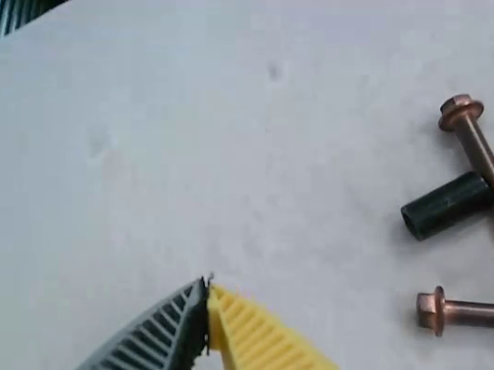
the sleeve_width: 1.8cm
measured distance the bolt at (473, 312) to the sleeve at (447, 206): 4.7cm
measured depth of the sleeve: 19.1cm
